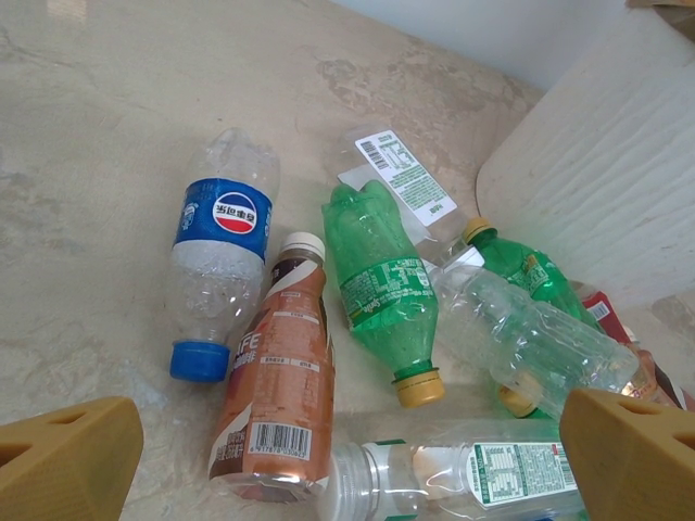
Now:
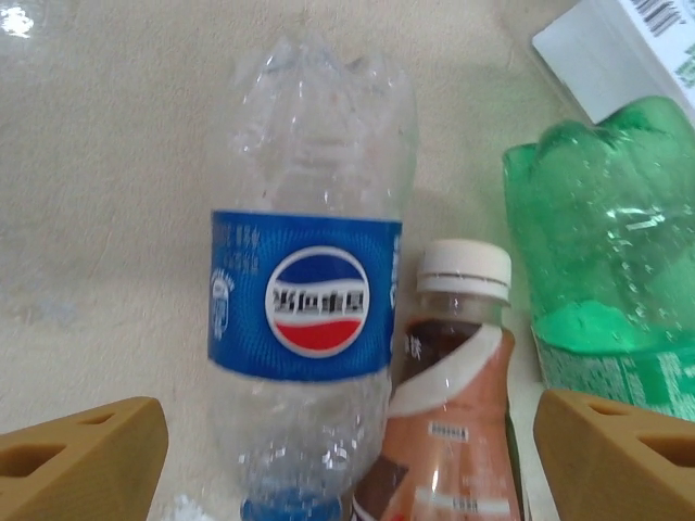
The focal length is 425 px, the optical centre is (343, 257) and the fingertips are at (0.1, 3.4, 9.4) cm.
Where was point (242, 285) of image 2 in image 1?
[202, 204]
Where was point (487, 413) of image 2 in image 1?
[309, 291]
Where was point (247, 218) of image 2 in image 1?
[208, 180]
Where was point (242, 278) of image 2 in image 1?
[203, 202]
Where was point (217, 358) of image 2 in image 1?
[183, 238]
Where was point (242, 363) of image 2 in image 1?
[198, 233]
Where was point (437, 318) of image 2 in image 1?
[288, 258]
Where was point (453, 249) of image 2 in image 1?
[296, 234]
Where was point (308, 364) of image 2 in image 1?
[228, 235]
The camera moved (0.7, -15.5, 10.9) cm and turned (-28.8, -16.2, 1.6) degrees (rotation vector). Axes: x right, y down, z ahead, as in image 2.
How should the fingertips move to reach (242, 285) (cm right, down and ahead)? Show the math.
Match in image 1: (202, 204)
Lens distortion: small
Corrected for the turn = (202, 204) rotated by (28.8, 16.2, -1.6) degrees = (309, -37)
Shift in y = -37 − 285 = -322 px
Pixels from centre = -37 − 257 = -294 px
Depth = (focal length × move down − pixels from centre × move ahead) ÷ shift = (425 × (-15.5) − (-294) × 10.9) ÷ (-322) = (-6587.5 − (-3204.6)) ÷ (-322) = -3382.9 ÷ (-322) = 10.5 cm
Right of the camera = (x − centre x) × depth ÷ focal length = (242 − 343) × 10.5 ÷ 425 = -2.5 cm
Down from the camera = (y − centre y) × depth ÷ focal length = (285 − 257) × 10.5 ÷ 425 = 0.7 cm
Offset = (right, down, depth) − fingertips = (-2.5, 0.7, 10.5) − (0.1, 3.4, 9.4) = (-2.6, -2.7, 1.1) cm
Would closing now pinch that exact spot? no
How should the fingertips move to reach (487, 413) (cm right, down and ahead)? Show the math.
Match in image 1: (309, 291)
Lens distortion: small
Corrected for the turn = (309, 291) rotated by (28.8, 16.2, -1.6) degrees = (434, 62)
Shift in y = 62 − 413 = -351 px
Pixels from centre = 62 − 257 = -195 px
Depth = (focal length × move down − pixels from centre × move ahead) ÷ shift = (425 × (-15.5) − (-195) × 10.9) ÷ (-351) = (-6587.5 − (-2125.5)) ÷ (-351) = -4462 ÷ (-351) = 12.7 cm
Right of the camera = (x − centre x) × depth ÷ focal length = (487 − 343) × 12.7 ÷ 425 = 4.3 cm
Down from the camera = (y − centre y) × depth ÷ focal length = (413 − 257) × 12.7 ÷ 425 = 4.7 cm
Offset = (right, down, depth) − fingertips = (4.3, 4.7, 12.7) − (0.1, 3.4, 9.4) = (4.2, 1.3, 3.3) cm
Would closing now pinch that exact spot? no
